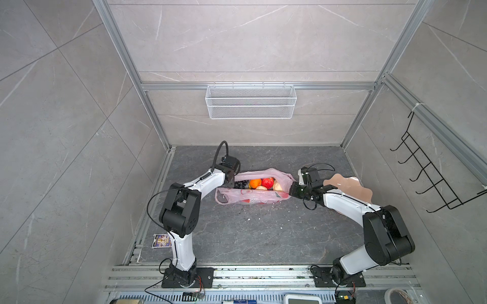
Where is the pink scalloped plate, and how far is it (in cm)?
(352, 185), 99.4 cm
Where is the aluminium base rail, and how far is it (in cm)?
(227, 279), 76.0 cm
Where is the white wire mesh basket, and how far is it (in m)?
(218, 107), 1.007 m
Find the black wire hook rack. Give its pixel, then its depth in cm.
(419, 155), 73.9 cm
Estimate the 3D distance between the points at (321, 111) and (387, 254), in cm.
82.3
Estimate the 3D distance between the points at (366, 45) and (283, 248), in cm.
97.2
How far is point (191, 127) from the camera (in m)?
1.16
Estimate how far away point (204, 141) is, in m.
1.25
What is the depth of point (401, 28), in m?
0.77
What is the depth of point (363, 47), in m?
0.82
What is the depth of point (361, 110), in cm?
104.6
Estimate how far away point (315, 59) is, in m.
0.86
